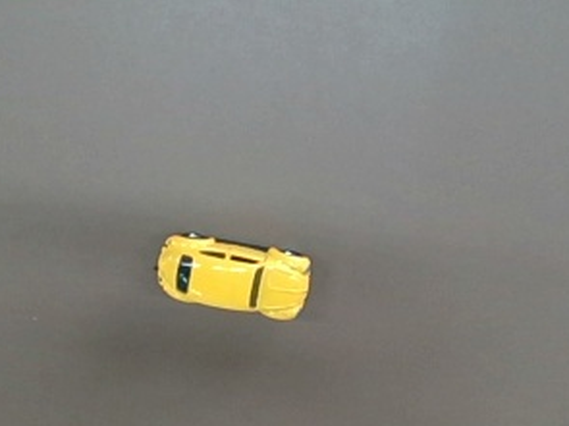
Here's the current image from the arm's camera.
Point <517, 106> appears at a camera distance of 52.6 centimeters.
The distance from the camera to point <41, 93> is 50.9 centimeters.
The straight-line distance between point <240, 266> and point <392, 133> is 14.0 centimeters.
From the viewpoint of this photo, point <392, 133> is 52.5 centimeters away.
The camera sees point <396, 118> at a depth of 52.3 centimeters.
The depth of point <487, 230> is 53.9 centimeters.
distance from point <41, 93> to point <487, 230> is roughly 32.7 centimeters
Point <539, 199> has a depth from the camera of 53.7 centimeters.
